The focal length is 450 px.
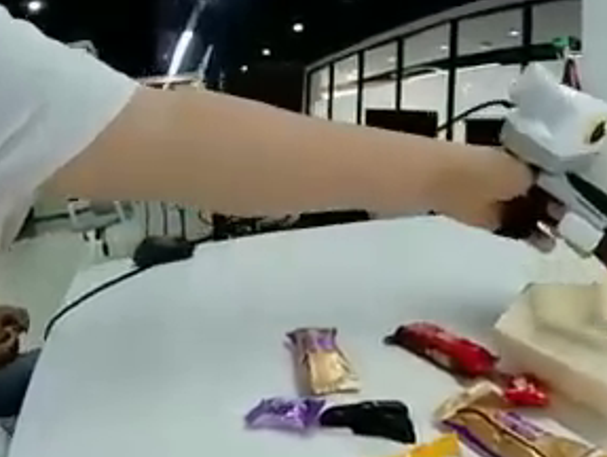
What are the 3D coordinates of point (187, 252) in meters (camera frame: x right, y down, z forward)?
(-0.175, 0.030, 0.656)

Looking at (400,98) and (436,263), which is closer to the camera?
(436,263)

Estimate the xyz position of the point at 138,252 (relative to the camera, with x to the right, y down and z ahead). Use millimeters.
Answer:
(-251, 25, 645)

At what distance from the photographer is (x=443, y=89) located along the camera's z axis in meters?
4.159

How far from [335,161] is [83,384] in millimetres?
252

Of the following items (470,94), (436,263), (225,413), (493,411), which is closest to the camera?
(493,411)

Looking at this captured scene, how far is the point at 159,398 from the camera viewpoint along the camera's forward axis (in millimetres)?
272

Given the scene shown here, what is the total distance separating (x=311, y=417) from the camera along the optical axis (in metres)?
0.227

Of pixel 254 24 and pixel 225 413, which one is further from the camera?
pixel 254 24

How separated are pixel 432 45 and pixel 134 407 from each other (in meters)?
4.646

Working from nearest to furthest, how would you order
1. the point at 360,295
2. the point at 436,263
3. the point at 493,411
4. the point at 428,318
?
the point at 493,411 → the point at 428,318 → the point at 360,295 → the point at 436,263

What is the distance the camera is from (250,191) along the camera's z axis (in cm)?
32.7

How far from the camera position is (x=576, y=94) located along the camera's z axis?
0.282 meters

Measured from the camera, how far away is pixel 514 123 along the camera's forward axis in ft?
1.011

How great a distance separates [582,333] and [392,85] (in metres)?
4.820

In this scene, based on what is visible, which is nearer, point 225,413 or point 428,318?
point 225,413

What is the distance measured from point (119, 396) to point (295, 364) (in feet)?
0.427

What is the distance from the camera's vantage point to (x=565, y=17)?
2827 millimetres

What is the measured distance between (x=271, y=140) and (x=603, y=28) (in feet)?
8.987

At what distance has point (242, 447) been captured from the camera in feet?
0.711

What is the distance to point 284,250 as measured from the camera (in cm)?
65.4

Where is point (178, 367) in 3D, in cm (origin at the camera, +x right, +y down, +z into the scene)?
(-9.7, 9.7, 31.5)

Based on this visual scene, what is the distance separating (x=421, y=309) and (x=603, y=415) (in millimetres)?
209
